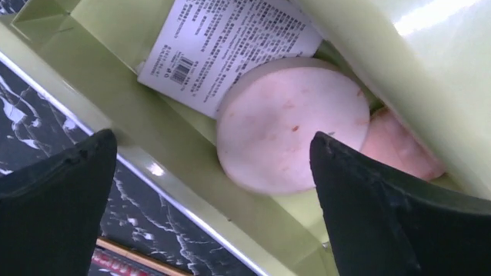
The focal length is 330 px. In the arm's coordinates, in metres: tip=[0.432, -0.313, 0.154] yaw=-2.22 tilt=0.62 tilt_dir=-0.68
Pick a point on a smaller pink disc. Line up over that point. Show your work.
Smaller pink disc: at (402, 146)
Spot straight below the gripper: (211, 107)
Gap right in the image: about 0.112 m
Gap up in the image: about -0.023 m
Image right, in the arm's axes = (cos(yaw), sin(yaw)) = (cos(-2.22), sin(-2.22)) = (-0.605, -0.797)
Image up, in the arm's axes = (-sin(yaw), cos(yaw)) = (0.797, -0.605)
Move = gap right * image right + gap up * image up = 0.112 * (-0.605, -0.797) + (-0.023) * (0.797, -0.605) = (-0.086, -0.075) m
New position = tip + move = (0.432, -0.313) + (-0.086, -0.075) = (0.346, -0.388) m
Length of the move = sqrt((-0.086)^2 + (-0.075)^2) = 0.114 m
Already lined up (within 0.02 m)? 0.114 >= 0.02, so no
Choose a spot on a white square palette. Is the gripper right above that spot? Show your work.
White square palette: at (228, 34)
Spot straight below the gripper: (211, 107)
Gap right in the image: about 0.009 m
Gap up in the image: about 0.042 m
Image right, in the arm's axes = (cos(yaw), sin(yaw)) = (cos(-2.22), sin(-2.22)) = (-0.605, -0.797)
Image up, in the arm's axes = (-sin(yaw), cos(yaw)) = (0.797, -0.605)
Move = gap right * image right + gap up * image up = 0.009 * (-0.605, -0.797) + 0.042 * (0.797, -0.605) = (0.028, -0.033) m
New position = tip + move = (0.432, -0.313) + (0.028, -0.033) = (0.460, -0.346) m
Length of the move = sqrt(0.028^2 + (-0.033)^2) = 0.043 m
Lined up (within 0.02 m)? 0.043 >= 0.02, so no
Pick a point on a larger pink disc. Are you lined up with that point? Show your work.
Larger pink disc: at (293, 121)
Spot straight below the gripper: (211, 107)
Gap right in the image: about 0.043 m
Gap up in the image: about -0.004 m
Image right, in the arm's axes = (cos(yaw), sin(yaw)) = (cos(-2.22), sin(-2.22)) = (-0.605, -0.797)
Image up, in the arm's axes = (-sin(yaw), cos(yaw)) = (0.797, -0.605)
Move = gap right * image right + gap up * image up = 0.043 * (-0.605, -0.797) + (-0.004) * (0.797, -0.605) = (-0.029, -0.032) m
New position = tip + move = (0.432, -0.313) + (-0.029, -0.032) = (0.403, -0.345) m
Length of the move = sqrt((-0.029)^2 + (-0.032)^2) = 0.043 m
Lined up (within 0.02 m)? 0.043 >= 0.02, so no
